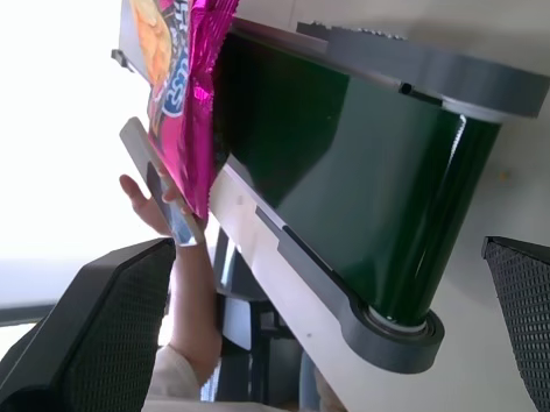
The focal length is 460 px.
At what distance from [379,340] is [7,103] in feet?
3.307

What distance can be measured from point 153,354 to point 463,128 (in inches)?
3.27

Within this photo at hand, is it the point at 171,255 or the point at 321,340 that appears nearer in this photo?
the point at 171,255

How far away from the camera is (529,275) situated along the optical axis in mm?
83

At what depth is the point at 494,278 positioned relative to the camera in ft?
0.323

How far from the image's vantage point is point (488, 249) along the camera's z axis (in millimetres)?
101

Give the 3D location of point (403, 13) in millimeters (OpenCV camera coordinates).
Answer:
(69, -103, 242)

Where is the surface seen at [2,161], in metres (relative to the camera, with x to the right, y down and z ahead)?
(-0.566, -0.093, 0.959)

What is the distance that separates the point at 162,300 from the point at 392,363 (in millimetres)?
67

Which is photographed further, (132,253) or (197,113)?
(197,113)

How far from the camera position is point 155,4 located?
20.1cm

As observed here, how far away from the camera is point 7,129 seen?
940mm

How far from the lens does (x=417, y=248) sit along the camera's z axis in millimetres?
116

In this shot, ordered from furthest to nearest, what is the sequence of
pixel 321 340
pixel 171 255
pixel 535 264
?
1. pixel 321 340
2. pixel 171 255
3. pixel 535 264

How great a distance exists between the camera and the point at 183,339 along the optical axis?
2.584ft

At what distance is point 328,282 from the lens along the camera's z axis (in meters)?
0.142

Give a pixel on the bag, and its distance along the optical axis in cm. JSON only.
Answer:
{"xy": [180, 55], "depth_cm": 17.1}

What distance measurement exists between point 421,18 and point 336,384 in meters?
0.228
